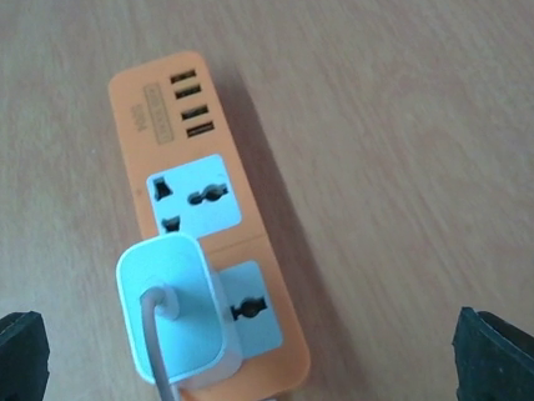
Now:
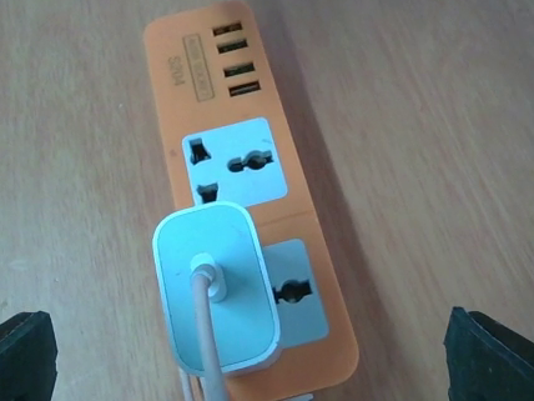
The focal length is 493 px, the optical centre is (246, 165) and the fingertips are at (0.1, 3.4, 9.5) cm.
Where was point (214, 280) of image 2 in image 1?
[162, 301]
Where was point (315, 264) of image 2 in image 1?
[268, 282]
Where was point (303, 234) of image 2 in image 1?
[257, 256]
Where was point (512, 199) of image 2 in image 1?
[449, 210]
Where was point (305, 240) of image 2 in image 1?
[258, 261]
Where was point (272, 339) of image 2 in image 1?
[219, 350]
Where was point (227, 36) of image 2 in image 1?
[183, 83]
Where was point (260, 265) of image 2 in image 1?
[208, 286]
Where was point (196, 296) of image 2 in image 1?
[145, 316]
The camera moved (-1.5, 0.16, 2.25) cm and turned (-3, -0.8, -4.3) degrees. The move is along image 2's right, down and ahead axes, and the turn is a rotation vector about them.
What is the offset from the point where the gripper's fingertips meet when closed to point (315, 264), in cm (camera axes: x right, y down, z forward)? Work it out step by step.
Same point in image 1: (268, 282)
Lens distortion: small
With the camera's turn undone = (268, 282) rotated by (3, 0.8, 4.3) degrees = (267, 257)
Parallax in x = 267 - 315 = -48 px
Pixels from centre = 267 - 246 = 21 px
Depth = (focal length * move right - pixels from centre * move ahead) / parallax = (493 * (-1.5) - 21 * 2.25) / (-48) = (-739.5 - 47.25) / (-48) = -786.75 / (-48) = 16.4 cm
Right of the camera = (x - centre x) * depth / focal length = (315 - 246) * 16.4 / 493 = 2.3 cm
Down from the camera = (y - centre y) * depth / focal length = (264 - 165) * 16.4 / 493 = 3.3 cm
Offset = (right, down, depth) - fingertips = (2.3, 3.3, 16.4) - (0.1, 3.4, 9.5) = (2.2, -0.1, 6.9) cm
Between the fingers? no
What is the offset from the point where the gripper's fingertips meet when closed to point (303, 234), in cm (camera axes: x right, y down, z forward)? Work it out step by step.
Same point in image 1: (257, 256)
Lens distortion: small
With the camera's turn undone = (257, 256) rotated by (3, 0.8, 4.3) degrees = (258, 230)
Parallax in x = 258 - 303 = -45 px
Pixels from centre = 258 - 246 = 12 px
Depth = (focal length * move right - pixels from centre * move ahead) / parallax = (493 * (-1.5) - 12 * 2.25) / (-45) = (-739.5 - 27) / (-45) = -766.5 / (-45) = 17.0 cm
Right of the camera = (x - centre x) * depth / focal length = (303 - 246) * 17.0 / 493 = 2.0 cm
Down from the camera = (y - centre y) * depth / focal length = (234 - 165) * 17.0 / 493 = 2.4 cm
Offset = (right, down, depth) - fingertips = (2.0, 2.4, 17.0) - (0.1, 3.4, 9.5) = (1.9, -1.0, 7.5) cm
Between the fingers? no
